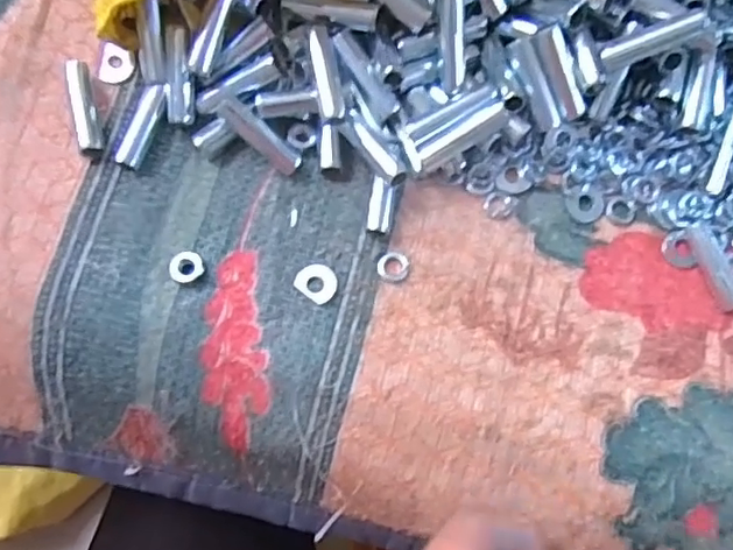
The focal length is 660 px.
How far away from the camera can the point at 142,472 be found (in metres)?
0.325

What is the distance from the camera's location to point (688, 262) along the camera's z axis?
30.9 cm

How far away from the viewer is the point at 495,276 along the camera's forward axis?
303 millimetres

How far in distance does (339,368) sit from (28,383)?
0.143m

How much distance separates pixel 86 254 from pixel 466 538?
0.198 m

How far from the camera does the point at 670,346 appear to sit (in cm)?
29.7

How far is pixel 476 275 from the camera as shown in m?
0.303

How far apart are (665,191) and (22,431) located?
1.082 feet

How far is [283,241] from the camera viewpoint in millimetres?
300

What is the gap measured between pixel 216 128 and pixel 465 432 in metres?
0.174

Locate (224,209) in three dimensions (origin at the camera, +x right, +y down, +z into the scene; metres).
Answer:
(-0.065, -0.030, 0.302)

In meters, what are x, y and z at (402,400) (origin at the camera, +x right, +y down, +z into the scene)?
(0.016, 0.055, 0.286)

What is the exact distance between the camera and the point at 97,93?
1.000ft

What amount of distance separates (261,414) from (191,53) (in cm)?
16.1

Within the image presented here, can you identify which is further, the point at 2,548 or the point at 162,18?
the point at 2,548

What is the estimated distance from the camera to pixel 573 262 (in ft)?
1.013

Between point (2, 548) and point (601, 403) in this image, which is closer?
point (601, 403)

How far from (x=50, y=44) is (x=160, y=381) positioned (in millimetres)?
163

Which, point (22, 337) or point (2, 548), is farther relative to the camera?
point (2, 548)

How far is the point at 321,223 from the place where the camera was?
30.5 cm

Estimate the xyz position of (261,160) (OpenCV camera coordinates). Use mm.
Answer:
(-49, -53, 309)
